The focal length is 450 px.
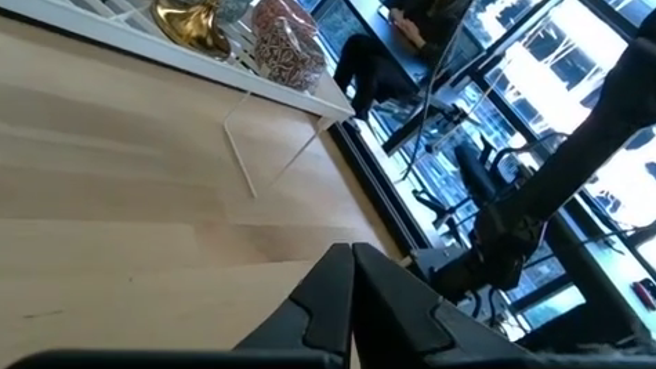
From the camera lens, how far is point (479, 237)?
618mm

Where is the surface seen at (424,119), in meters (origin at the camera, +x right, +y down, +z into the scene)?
(0.488, -0.330, 2.298)

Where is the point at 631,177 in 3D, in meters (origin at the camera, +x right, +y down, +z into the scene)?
(2.028, -0.046, 3.062)

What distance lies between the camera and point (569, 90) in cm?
318.4

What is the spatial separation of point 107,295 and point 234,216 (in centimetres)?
17.3

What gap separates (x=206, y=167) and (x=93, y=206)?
0.504ft

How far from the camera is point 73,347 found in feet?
0.94

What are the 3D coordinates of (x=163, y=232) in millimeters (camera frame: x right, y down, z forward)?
(-145, 43, 388)

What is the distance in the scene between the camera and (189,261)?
15.31 inches

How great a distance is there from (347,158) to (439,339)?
2.386ft

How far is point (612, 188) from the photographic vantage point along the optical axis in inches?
122.73

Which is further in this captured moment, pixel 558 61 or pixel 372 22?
pixel 558 61

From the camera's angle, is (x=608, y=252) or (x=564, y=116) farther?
(x=564, y=116)

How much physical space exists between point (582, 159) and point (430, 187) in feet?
9.04

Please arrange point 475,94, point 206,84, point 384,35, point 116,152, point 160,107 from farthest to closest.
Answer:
point 475,94 > point 384,35 > point 206,84 > point 160,107 > point 116,152

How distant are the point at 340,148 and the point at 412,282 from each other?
28.27 inches

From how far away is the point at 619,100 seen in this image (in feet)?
1.64

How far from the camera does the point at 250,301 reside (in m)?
0.41

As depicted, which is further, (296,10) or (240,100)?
(240,100)

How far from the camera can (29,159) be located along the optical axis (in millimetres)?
339

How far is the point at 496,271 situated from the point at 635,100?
0.26 metres

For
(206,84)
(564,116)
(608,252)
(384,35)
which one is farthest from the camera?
(564,116)

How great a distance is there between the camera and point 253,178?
0.54 m
